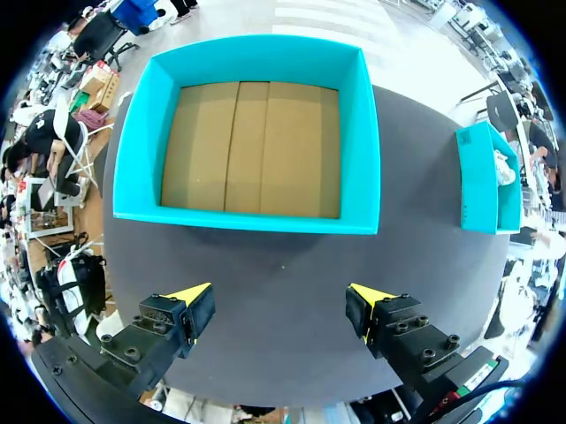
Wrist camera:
Depth estimate for the empty teal box @ (256, 61), please.
1) 10.0 inches 2) 5.0 inches
=> 1
Quick check: how far is the surface at (125, 227) from the surface at (258, 275)?
1) 13.6 inches 2) 21.7 inches
=> 1
Check whether the distance from the camera to the surface at (225, 257) is below 7.8 inches.
1) No 2) Yes
=> 1
Please verify whether the lens is less than 30 inches from the surface at (258, 275).
1) No 2) Yes
=> 2
